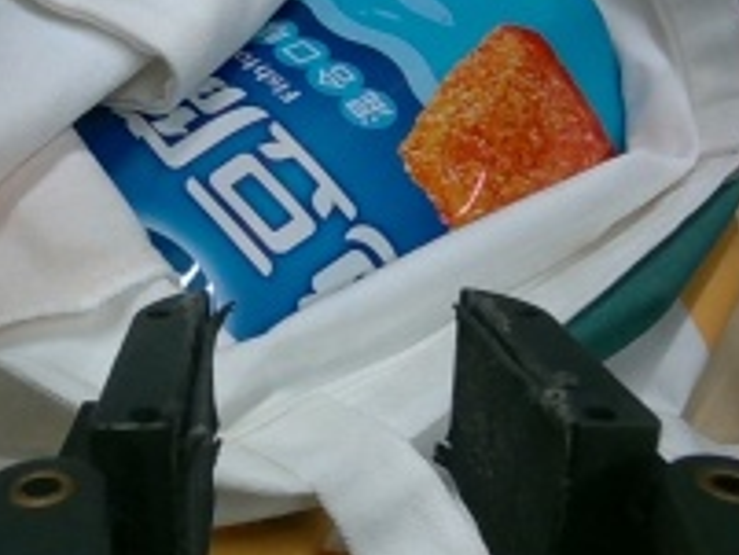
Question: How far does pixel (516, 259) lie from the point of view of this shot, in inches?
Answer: Around 8.6 in.

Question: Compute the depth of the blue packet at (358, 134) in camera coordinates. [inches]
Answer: 9.4 in or so.

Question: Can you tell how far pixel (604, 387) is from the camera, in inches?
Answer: The camera is 3.2 in from pixel (604, 387).

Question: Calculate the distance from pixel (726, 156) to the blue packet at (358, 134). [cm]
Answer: Looks like 11.3 cm.

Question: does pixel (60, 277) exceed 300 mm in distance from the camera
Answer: No

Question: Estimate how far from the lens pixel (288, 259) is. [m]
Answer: Close to 0.216 m.

